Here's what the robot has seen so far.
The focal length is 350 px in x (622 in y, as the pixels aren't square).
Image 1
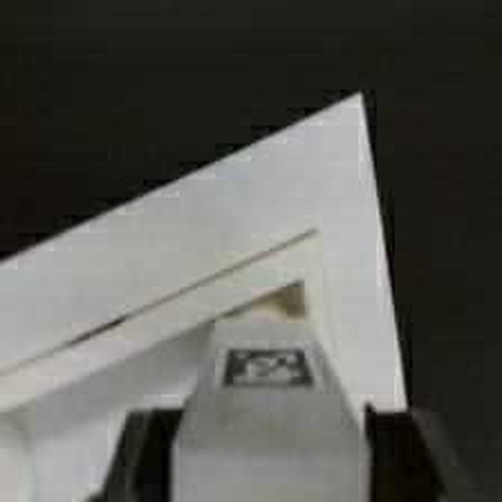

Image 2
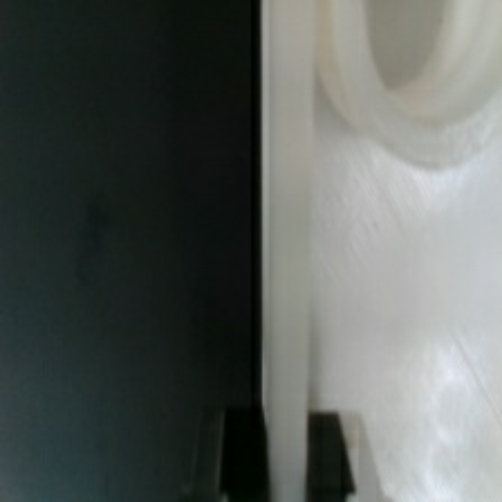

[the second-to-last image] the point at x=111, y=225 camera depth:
11.7 cm.
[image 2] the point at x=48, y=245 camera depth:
8.9 cm.
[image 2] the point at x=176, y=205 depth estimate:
8.8 cm.
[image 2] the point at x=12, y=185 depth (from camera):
8.6 cm.
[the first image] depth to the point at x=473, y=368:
14.6 cm.
